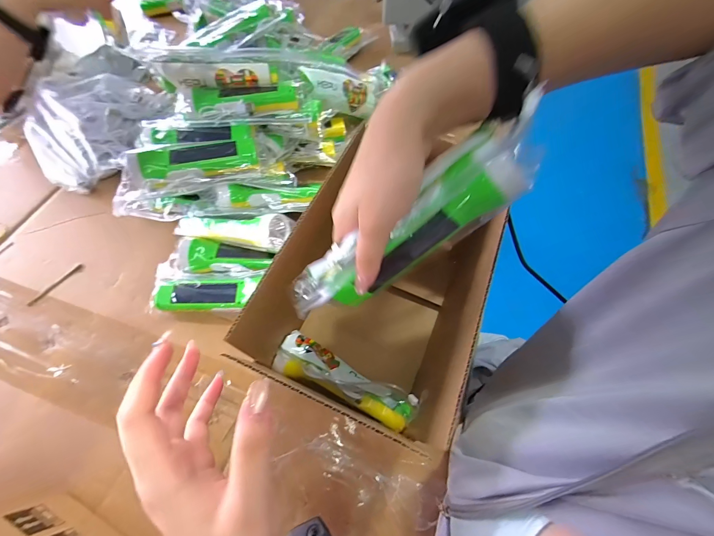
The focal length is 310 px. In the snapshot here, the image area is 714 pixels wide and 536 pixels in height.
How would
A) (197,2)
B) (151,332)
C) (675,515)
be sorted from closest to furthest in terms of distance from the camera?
(675,515), (151,332), (197,2)

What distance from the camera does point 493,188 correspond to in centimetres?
19.6

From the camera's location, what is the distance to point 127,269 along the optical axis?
47.8 centimetres

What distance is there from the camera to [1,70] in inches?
22.16

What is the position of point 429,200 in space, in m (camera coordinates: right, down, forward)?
(0.049, -0.046, 0.210)

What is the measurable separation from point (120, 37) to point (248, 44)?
1.470 feet

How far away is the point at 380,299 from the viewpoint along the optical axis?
0.435 metres

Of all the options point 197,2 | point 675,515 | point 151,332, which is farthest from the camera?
point 197,2

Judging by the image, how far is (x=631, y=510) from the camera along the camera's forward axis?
144mm

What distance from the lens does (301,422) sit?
38.6 centimetres

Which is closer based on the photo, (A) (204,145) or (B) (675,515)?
(B) (675,515)

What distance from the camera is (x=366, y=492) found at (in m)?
0.361

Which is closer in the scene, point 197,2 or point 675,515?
point 675,515

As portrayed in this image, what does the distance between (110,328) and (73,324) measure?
6.1cm

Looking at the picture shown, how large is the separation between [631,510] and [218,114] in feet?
1.882

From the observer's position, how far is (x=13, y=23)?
1.805ft

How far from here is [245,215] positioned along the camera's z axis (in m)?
0.445

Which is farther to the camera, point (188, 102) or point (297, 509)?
point (188, 102)

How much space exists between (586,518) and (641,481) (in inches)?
1.36

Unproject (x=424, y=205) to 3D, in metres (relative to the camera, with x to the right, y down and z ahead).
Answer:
(0.047, -0.043, 0.212)

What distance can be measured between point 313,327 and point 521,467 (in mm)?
285

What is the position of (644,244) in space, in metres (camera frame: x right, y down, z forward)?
(0.216, -0.018, 0.230)

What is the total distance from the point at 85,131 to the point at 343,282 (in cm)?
58.7
